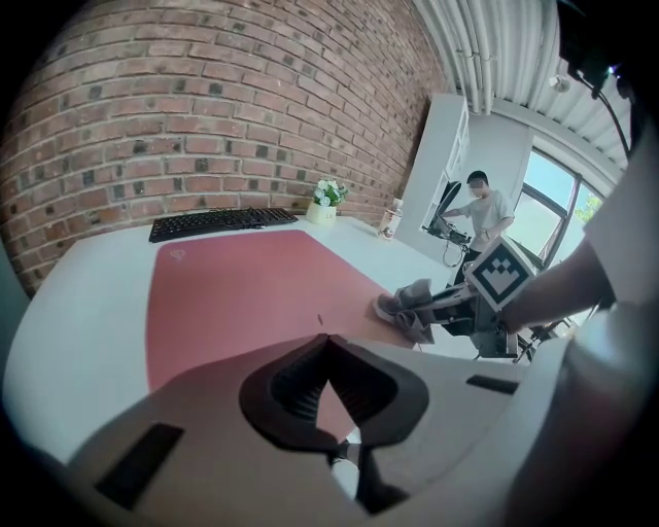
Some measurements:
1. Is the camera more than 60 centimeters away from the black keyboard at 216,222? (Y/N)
N.
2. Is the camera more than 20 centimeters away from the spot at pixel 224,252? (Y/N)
Y.
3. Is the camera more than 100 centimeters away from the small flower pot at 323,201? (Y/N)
N.
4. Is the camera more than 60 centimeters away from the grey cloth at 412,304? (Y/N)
N.
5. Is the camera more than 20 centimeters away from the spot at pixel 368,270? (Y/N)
Y.
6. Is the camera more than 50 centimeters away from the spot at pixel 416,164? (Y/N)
Y.
